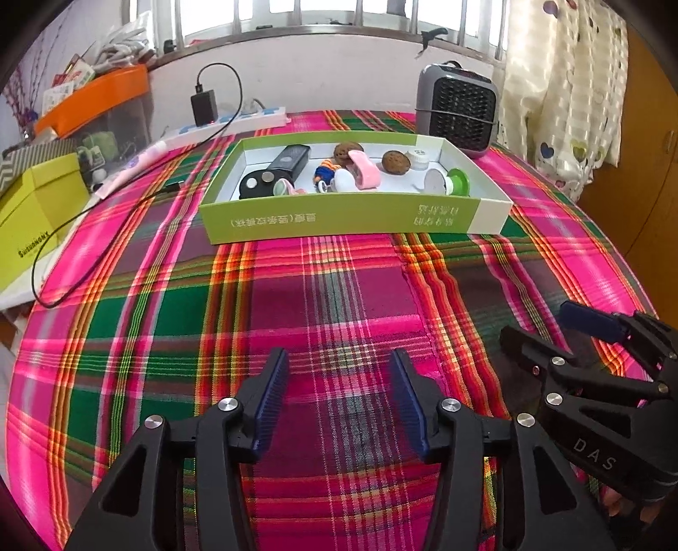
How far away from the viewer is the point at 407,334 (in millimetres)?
135

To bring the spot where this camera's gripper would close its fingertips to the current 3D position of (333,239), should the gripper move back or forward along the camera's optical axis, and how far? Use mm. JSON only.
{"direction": "forward", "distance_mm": 51}

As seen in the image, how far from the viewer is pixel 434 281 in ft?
0.522

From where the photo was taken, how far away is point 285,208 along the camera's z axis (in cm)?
16.0

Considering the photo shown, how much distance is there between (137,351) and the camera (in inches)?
4.80

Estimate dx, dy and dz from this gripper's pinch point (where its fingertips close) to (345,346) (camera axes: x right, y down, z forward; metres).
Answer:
(0.004, -0.005, 0.000)

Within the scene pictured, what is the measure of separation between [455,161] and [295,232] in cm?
20.0

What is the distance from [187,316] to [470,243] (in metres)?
0.207

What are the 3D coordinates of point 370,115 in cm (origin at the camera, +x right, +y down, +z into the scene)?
(6.5, -35.4, 44.7)

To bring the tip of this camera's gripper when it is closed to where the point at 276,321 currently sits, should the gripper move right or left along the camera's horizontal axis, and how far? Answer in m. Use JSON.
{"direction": "left", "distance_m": 0.034}

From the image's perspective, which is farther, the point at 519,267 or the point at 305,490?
the point at 519,267

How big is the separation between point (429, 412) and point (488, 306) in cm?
10.3

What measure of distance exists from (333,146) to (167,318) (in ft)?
0.777

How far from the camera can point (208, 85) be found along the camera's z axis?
0.407m

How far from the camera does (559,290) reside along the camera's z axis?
157mm

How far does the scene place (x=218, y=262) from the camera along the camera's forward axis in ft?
0.546

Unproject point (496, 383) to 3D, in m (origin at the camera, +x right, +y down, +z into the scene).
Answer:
(0.084, 0.051, 0.114)

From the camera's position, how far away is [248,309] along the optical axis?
0.144 meters

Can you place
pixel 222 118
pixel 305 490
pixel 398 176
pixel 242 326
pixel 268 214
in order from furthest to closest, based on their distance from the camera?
pixel 222 118 → pixel 398 176 → pixel 268 214 → pixel 242 326 → pixel 305 490

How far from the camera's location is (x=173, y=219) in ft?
0.666

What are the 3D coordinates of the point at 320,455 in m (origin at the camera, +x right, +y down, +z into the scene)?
(-0.008, 0.072, 0.096)

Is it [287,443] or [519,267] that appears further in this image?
[519,267]

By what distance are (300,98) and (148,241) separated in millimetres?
504

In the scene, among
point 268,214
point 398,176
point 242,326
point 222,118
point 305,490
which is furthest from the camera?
point 222,118

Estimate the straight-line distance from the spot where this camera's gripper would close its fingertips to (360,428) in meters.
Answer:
0.040

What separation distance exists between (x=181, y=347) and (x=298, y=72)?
60.5cm

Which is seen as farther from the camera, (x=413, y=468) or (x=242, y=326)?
(x=242, y=326)
